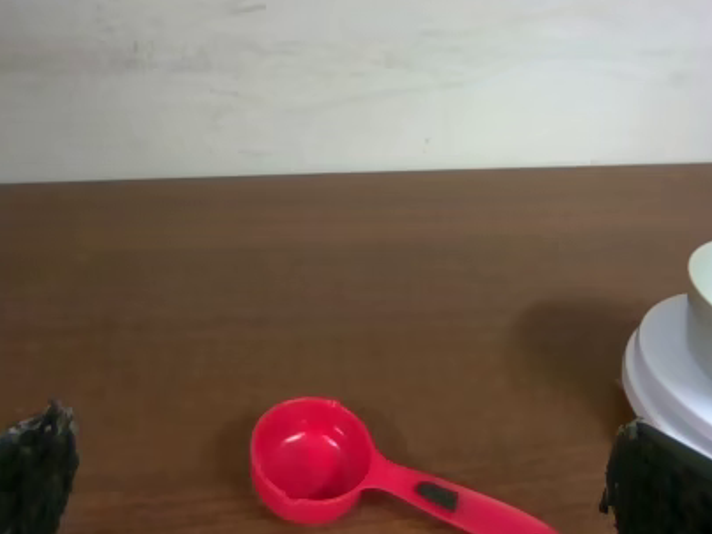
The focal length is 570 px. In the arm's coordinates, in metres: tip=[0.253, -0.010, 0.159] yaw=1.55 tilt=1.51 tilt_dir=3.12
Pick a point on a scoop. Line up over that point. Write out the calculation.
Scoop: pixel (318, 459)
Spot straight below the gripper: below the picture
Error right in the picture ≈ -0.019 m
Error up in the picture ≈ 0.136 m
Picture right, in the arm's axes = (cos(yaw), sin(yaw)) = (cos(1.55), sin(1.55)) = (0.021, 1.000)
Picture up, in the arm's axes = (-sin(yaw), cos(yaw)) = (-1.000, 0.021)
Move = error right * picture right + error up * picture up = -0.019 * (0.021, 1.000) + 0.136 * (-1.000, 0.021) = (-0.136, -0.016) m
New position = tip + move = (0.253, -0.010) + (-0.136, -0.016) = (0.117, -0.026) m
Length of the move = sqrt((-0.136)^2 + (-0.016)^2) = 0.137 m
Lined up before the move (within 0.02 m)? 0.137 >= 0.02, so no
